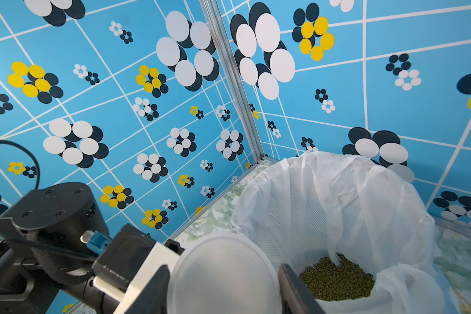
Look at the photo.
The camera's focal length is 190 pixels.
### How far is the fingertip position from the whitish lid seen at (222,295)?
0.011 m.

